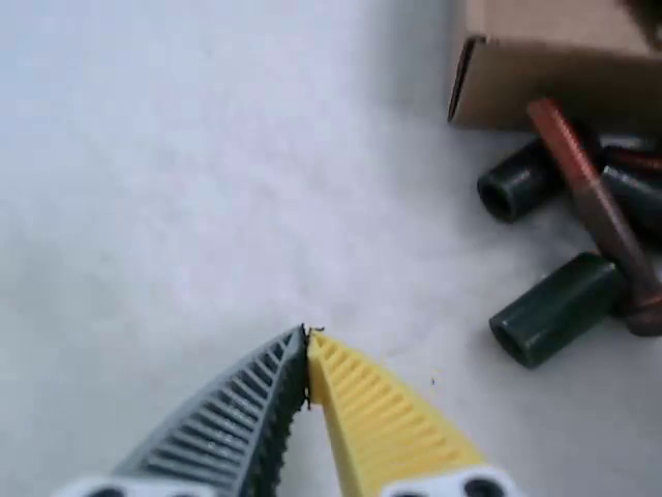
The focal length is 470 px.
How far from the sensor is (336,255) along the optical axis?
0.17m

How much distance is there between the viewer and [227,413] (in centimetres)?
9.7

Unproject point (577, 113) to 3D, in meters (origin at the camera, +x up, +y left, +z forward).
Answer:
(0.049, -0.087, 0.166)

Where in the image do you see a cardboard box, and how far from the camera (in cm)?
(563, 63), 14.4 cm

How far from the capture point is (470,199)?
174mm

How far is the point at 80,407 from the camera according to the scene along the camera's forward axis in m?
0.15

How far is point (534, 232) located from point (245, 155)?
111 mm

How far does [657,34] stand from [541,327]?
12.8 centimetres

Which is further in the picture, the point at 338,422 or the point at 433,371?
the point at 433,371

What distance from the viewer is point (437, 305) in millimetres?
163

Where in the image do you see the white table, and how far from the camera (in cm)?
(177, 154), 18.3 cm

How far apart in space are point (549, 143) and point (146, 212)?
14.4 centimetres

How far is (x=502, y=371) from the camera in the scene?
0.15m

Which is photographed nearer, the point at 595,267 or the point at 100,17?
the point at 595,267

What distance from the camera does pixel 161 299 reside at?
0.531 ft

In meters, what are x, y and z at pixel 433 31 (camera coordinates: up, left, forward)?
(0.093, -0.043, 0.197)

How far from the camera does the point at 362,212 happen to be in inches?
6.84

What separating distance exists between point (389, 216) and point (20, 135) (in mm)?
154

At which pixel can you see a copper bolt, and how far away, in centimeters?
[587,194], 14.9 centimeters
